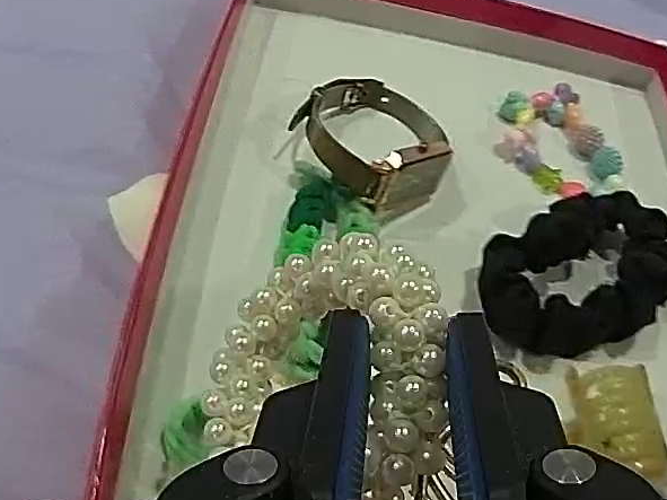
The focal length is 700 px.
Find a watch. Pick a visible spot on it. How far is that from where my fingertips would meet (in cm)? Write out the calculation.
Where the fingertips would meet: at (404, 339), depth ≈ 13.1 cm
Watch: at (409, 175), depth ≈ 24.2 cm
Ahead = object depth − fingertip depth = 24.2 − 13.1 = 11.1 cm
Right of the fingertips ≈ 0.2 cm
Down from the fingertips ≈ -2.9 cm
Distance = √(ahead² + right² + down²) = √(11.1² + 0.2² + (-2.9)²) = 11.5 cm
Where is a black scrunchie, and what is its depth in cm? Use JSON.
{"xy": [546, 329], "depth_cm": 22.3}
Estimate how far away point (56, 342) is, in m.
0.185
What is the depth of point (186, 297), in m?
0.208
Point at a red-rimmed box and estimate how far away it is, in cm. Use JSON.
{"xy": [301, 23], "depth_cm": 31.1}
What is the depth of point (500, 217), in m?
0.267
